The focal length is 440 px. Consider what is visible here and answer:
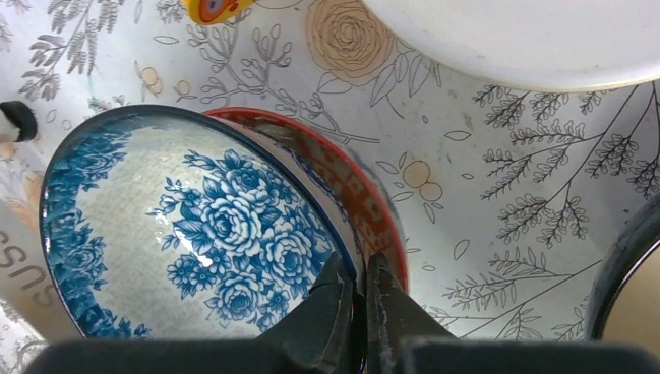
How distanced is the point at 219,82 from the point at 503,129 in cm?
13.0

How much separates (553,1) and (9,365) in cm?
44.6

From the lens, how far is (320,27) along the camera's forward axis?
186 mm

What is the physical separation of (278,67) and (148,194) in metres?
0.077

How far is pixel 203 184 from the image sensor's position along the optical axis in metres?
0.171

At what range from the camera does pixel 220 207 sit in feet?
0.575

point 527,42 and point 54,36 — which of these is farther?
point 54,36

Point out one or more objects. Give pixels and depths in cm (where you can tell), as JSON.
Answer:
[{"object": "blue-and-white bowl", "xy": [183, 222], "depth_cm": 17.8}, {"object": "red-rimmed bowl", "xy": [376, 207]}]

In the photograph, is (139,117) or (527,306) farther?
(527,306)

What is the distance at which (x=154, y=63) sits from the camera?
22.4cm

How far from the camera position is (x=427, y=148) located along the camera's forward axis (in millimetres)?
184

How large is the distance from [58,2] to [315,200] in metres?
0.199

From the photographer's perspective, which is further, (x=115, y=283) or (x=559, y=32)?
(x=115, y=283)

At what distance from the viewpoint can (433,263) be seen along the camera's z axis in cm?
19.8

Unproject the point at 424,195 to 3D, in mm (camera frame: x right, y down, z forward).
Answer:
(41, 4, 190)

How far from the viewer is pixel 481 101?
0.170 metres

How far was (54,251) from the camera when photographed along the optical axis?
0.532 ft

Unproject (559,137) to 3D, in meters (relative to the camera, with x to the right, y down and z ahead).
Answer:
(0.088, -0.019, 0.162)
